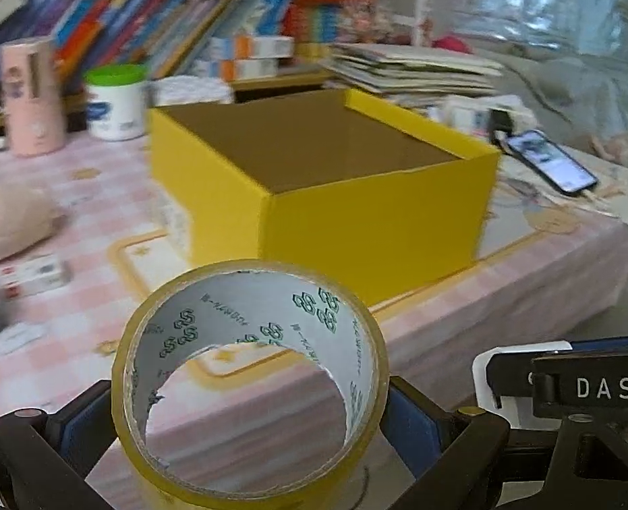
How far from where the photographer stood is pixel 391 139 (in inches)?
20.99

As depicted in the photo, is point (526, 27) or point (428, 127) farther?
point (526, 27)

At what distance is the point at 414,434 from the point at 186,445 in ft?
0.72

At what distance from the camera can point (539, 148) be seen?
2.431ft

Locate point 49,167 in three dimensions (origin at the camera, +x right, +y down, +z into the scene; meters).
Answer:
(-0.343, -0.117, 0.589)

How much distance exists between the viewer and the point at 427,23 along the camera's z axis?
3.409 feet

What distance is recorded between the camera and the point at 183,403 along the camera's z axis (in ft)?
0.98

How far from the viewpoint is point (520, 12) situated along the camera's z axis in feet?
5.51

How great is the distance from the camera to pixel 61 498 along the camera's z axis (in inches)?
2.44

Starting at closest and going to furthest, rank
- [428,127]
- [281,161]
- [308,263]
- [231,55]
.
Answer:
[308,263], [428,127], [281,161], [231,55]

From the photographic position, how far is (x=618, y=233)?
0.63 metres

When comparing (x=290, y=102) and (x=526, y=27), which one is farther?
(x=526, y=27)

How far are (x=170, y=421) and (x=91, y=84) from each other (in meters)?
0.54

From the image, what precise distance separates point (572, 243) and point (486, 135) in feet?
1.13

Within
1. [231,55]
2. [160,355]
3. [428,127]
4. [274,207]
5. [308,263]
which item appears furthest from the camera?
[231,55]

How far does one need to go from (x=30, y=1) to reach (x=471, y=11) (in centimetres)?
139.4

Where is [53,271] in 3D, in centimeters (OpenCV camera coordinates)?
(-21.6, 1.3, 38.1)

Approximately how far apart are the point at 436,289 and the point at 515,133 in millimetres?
513

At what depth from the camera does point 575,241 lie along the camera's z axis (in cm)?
55.9

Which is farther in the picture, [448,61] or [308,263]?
[448,61]

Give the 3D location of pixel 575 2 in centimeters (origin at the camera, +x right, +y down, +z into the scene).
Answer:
(122.9, -114.2, 187.9)

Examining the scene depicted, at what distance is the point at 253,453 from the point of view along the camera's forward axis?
1.104 ft

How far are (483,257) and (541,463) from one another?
0.43 meters
